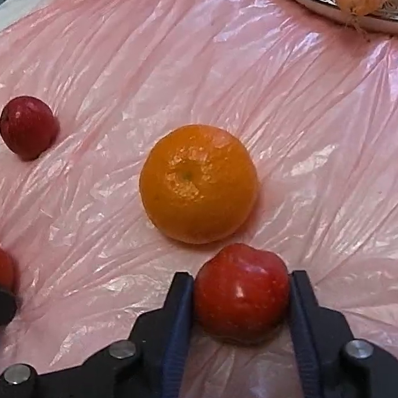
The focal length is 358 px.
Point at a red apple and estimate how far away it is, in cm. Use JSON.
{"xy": [241, 299], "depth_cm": 10.1}
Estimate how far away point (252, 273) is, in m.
0.10
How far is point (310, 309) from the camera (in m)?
0.10
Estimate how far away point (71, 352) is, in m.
0.12
